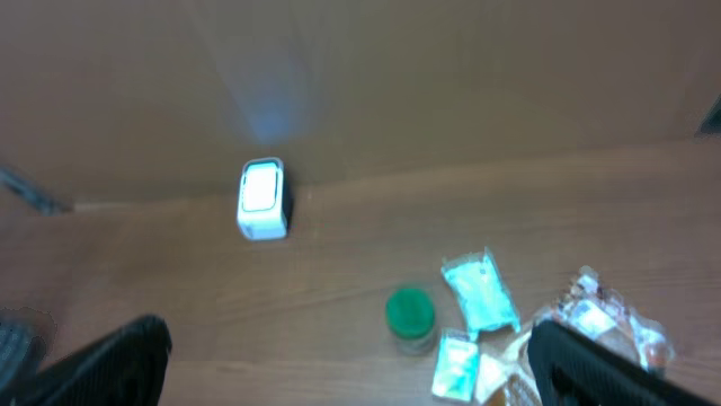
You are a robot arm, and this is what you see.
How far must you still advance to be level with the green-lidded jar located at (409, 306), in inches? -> roughly 12.5 in
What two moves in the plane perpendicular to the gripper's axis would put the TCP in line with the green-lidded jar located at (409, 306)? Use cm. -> right: 6.8 cm; down: 26.0 cm
